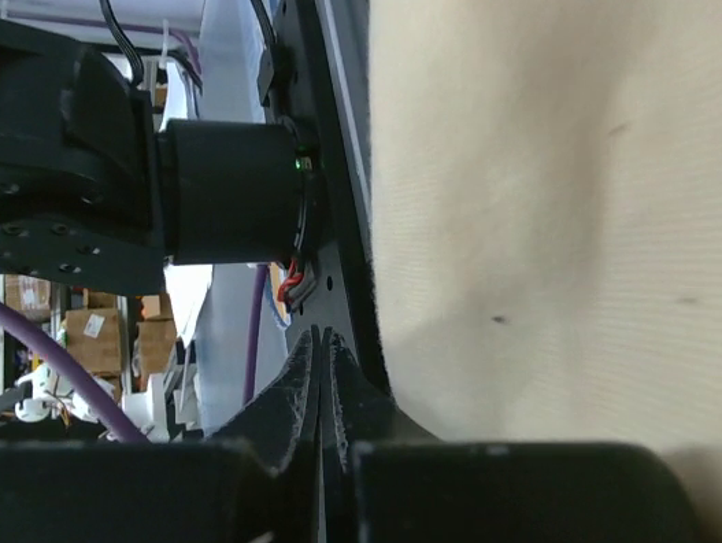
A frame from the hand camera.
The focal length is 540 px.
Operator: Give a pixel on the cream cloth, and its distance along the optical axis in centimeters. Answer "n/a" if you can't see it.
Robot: column 554, row 184, 12.1cm
